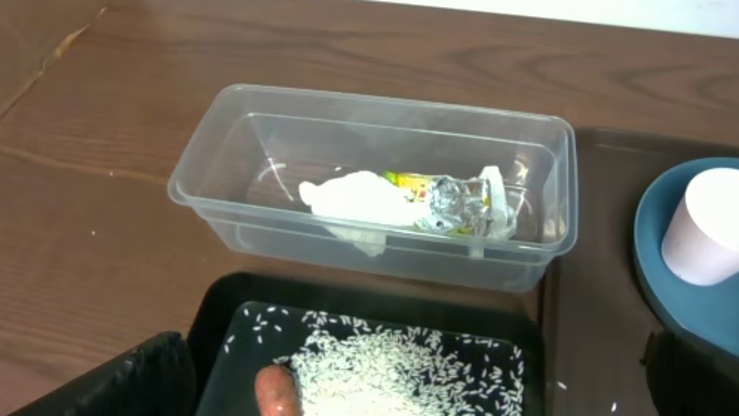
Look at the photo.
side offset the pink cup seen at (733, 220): Right: 25.2 centimeters.
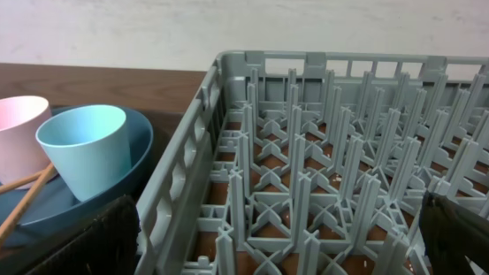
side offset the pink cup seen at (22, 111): Left: 27.3 centimeters.
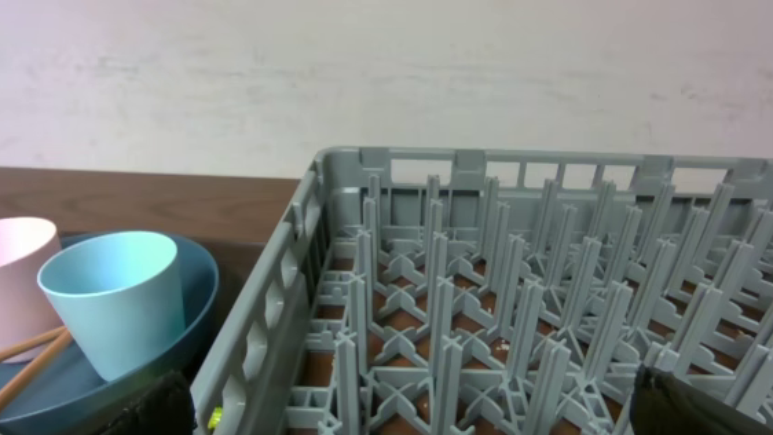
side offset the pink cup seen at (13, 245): Left: 27.4 centimeters.
